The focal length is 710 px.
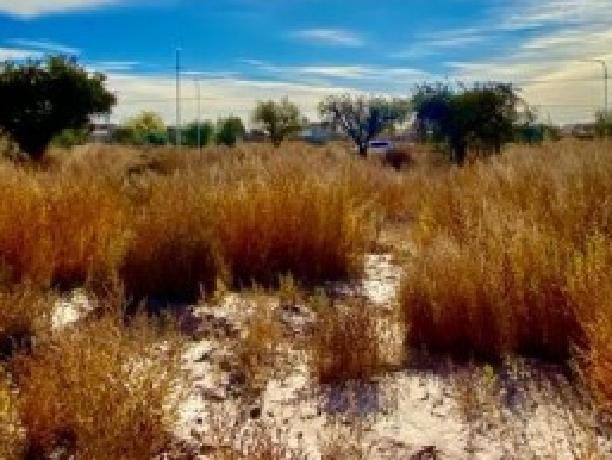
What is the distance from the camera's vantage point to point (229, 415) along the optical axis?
416 centimetres

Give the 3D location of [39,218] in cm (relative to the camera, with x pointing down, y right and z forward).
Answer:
(-14, -234, 671)

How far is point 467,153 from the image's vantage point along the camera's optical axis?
797 inches

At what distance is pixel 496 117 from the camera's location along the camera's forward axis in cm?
2129

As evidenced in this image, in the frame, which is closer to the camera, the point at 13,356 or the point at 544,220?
the point at 13,356

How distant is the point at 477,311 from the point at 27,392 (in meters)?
2.87

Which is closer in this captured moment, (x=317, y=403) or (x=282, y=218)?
(x=317, y=403)

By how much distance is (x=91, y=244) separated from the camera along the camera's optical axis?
722cm

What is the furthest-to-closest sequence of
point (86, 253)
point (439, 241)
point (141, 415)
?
point (86, 253) → point (439, 241) → point (141, 415)

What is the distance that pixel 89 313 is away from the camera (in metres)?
5.25

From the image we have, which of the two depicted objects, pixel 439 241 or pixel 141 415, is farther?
pixel 439 241

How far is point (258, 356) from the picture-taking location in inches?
191

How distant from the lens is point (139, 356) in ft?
13.1

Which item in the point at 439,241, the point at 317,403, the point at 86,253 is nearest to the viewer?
the point at 317,403

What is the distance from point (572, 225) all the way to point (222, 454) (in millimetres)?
4931

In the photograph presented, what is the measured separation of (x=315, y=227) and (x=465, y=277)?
104 inches

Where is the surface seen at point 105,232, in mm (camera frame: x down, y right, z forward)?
(-12, -1932, 7352)

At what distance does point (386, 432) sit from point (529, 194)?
4998mm

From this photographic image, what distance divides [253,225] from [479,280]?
2953 millimetres

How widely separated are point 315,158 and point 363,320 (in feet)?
21.3

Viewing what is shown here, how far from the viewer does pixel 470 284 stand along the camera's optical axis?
513 centimetres

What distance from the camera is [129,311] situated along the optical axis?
6346 mm

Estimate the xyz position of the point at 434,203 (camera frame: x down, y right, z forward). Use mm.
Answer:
(-385, 1867, 10153)
